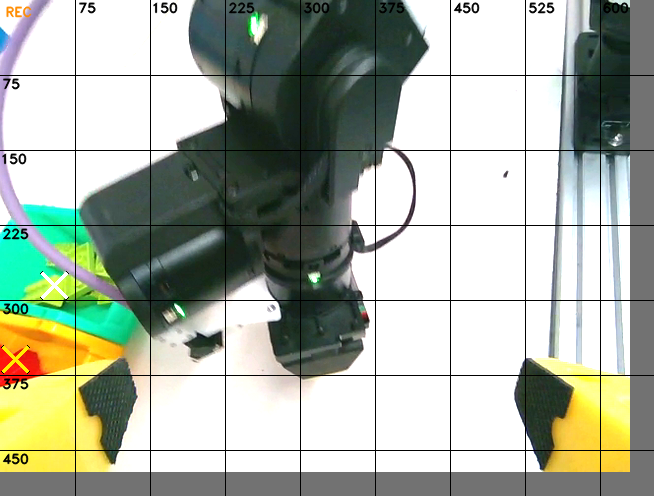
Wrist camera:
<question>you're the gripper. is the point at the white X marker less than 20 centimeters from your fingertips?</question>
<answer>No</answer>
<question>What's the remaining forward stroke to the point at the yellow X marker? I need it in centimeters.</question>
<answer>Along the gripper's pointing direction, the point at the yellow X marker lies ahead of the fingertips by 22.8 centimeters.</answer>
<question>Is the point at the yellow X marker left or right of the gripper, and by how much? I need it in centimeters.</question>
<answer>The lateral move that lines the hand up with the point at the yellow X marker is 31.2 centimeters left.</answer>
